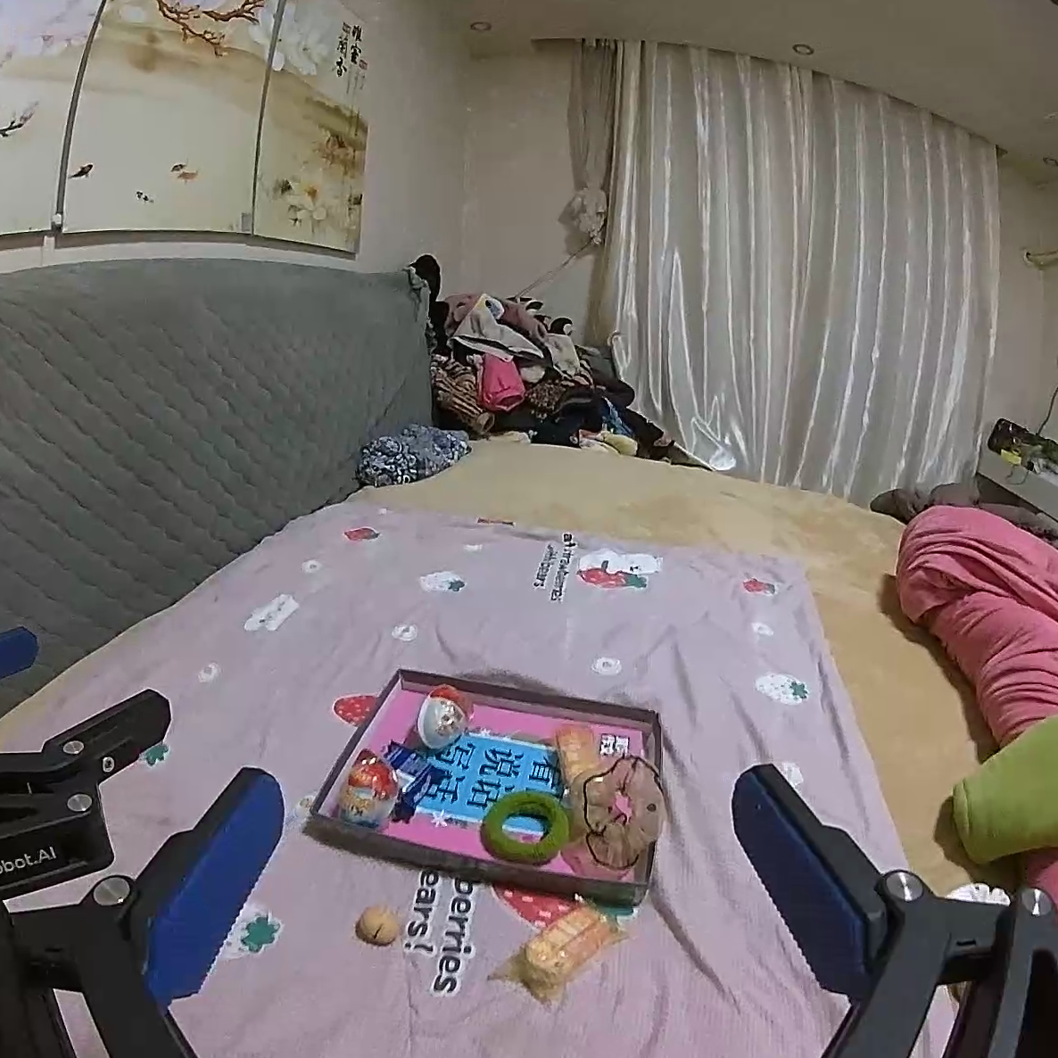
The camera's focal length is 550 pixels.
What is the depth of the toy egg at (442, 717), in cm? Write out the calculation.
Real span ≈ 6.3 cm
Edges: (420, 740), (462, 698)
Span in the image = √((462 − 420)² + (740 − 698)²) = 59 px
Distance = focal length × real span / span in the image = 550 × 6.3 / 59 = 58.7 cm
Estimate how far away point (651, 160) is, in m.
1.870
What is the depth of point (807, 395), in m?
2.282
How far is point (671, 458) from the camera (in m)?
2.284
